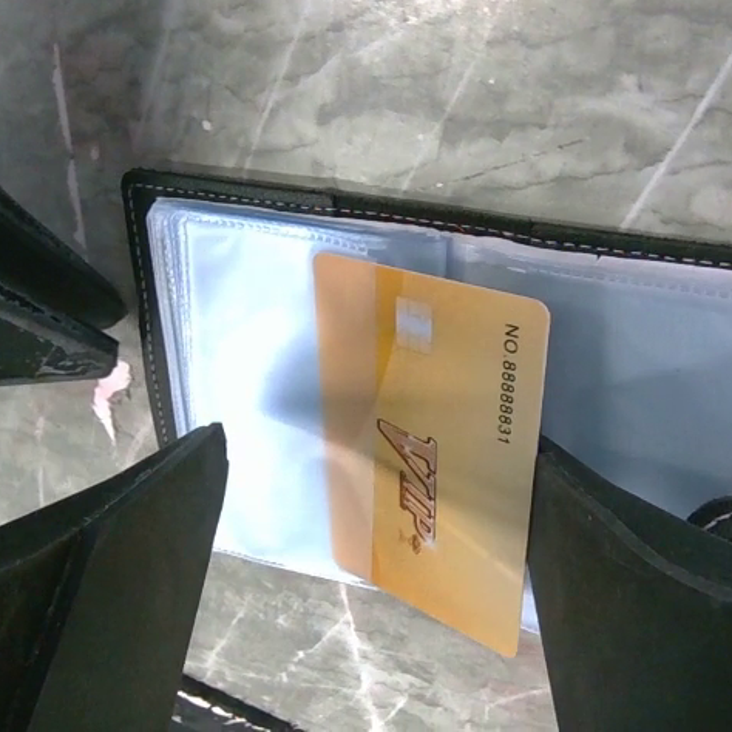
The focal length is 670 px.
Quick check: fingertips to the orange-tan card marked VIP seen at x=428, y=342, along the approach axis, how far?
~0.006 m
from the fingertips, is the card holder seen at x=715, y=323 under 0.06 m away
nope
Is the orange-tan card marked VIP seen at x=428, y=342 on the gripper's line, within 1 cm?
nope
